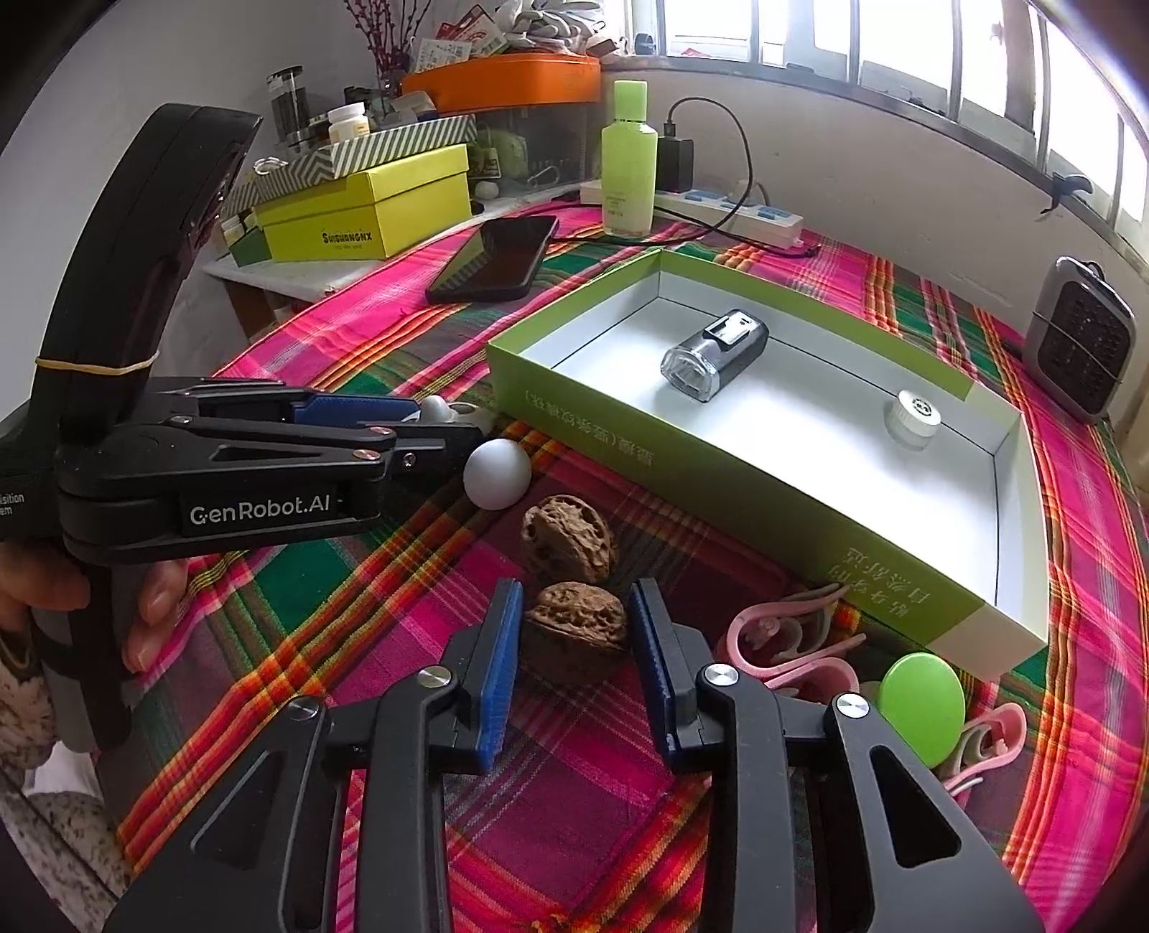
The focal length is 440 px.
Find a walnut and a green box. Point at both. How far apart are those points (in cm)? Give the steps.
Walnut: at (568, 542), depth ≈ 12.3 cm
Green box: at (935, 539), depth ≈ 13.8 cm
Offset in the image plane ≈ 15.4 cm
Depth offset = 13.8 - 12.3 = 1.5 cm
Straight-line distance = √(offset in the image plane² + depth offset²) = √(15.4² + 1.5²) = 15.5 cm
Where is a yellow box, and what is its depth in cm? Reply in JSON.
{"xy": [377, 212], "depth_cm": 33.3}
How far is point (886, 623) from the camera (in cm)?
11.7
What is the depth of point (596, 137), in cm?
54.4
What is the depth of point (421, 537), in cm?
15.6
